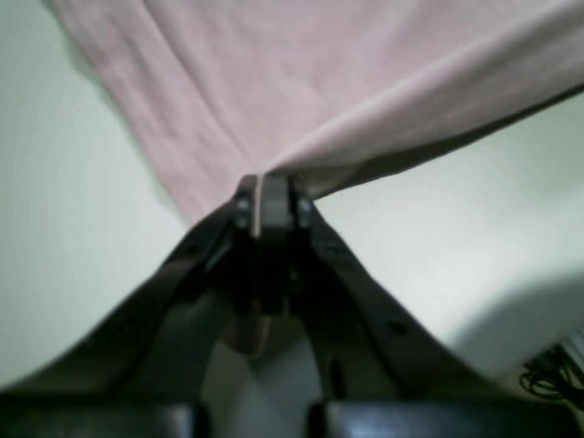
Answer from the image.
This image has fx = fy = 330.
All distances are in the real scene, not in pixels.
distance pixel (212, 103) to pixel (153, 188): 6 centimetres
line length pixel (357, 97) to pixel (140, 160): 14 centimetres
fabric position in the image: (238, 79)
